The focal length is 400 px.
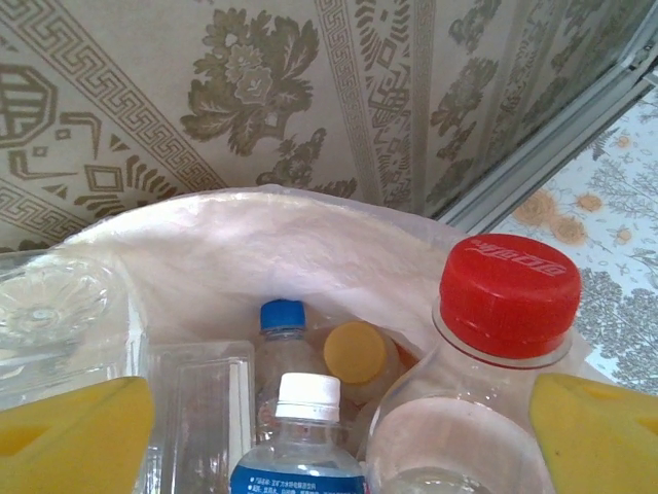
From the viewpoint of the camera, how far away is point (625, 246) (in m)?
0.393

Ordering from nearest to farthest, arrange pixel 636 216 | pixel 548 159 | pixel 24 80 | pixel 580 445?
pixel 580 445, pixel 24 80, pixel 636 216, pixel 548 159

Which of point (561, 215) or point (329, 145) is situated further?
point (561, 215)

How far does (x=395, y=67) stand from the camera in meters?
0.222

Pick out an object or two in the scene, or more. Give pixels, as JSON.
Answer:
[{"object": "orange-capped bottle", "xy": [355, 353]}, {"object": "red cap", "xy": [509, 298]}, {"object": "crushed clear bottle", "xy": [51, 298]}, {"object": "blue-capped bottle", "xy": [280, 314]}]

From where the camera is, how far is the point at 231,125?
0.578ft

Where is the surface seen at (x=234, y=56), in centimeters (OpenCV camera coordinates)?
(-3.7, -7.3, 15.2)

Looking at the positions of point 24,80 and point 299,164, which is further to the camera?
point 299,164

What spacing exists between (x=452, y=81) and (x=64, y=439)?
285mm

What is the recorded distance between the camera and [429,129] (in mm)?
306

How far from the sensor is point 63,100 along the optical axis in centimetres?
12.4

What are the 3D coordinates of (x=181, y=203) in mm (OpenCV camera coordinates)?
(-57, -17, 151)

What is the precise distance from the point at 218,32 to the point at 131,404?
0.123m

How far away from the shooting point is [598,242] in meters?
0.399

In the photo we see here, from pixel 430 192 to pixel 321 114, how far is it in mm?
229

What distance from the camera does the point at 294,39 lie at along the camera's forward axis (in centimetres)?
16.4

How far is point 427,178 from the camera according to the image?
0.378 m

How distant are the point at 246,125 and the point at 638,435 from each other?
0.171 m
